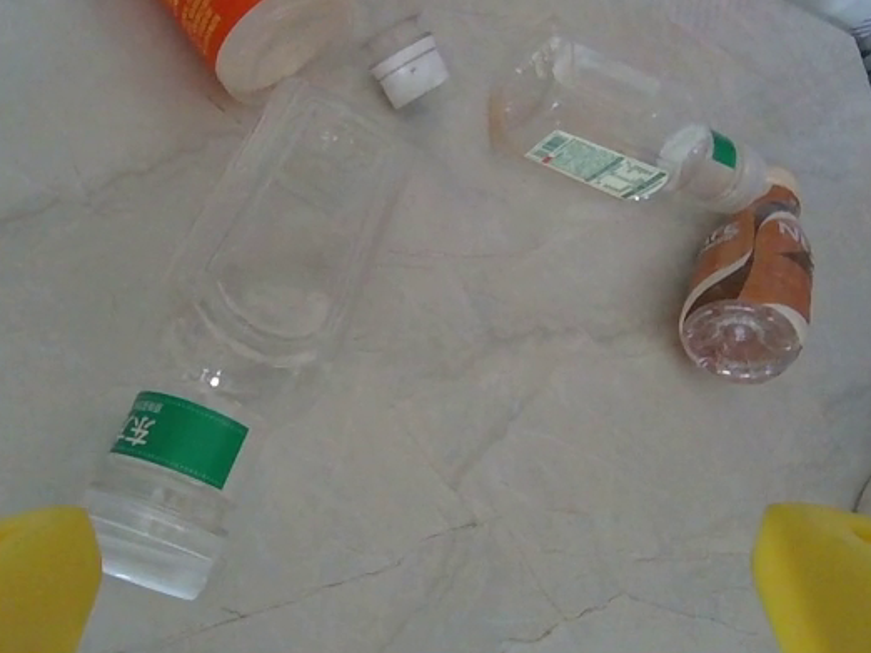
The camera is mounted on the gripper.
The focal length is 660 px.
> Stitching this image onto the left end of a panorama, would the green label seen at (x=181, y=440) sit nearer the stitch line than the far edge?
No.
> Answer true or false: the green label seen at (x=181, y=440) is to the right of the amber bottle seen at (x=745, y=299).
False.
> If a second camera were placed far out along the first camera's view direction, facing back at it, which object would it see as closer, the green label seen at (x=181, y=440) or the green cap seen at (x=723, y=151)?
The green cap.
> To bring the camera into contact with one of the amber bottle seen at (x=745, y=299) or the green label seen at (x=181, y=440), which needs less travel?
The green label.
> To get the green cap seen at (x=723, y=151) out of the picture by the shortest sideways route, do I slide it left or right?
Right.
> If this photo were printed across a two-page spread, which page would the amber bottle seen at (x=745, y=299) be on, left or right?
Right.
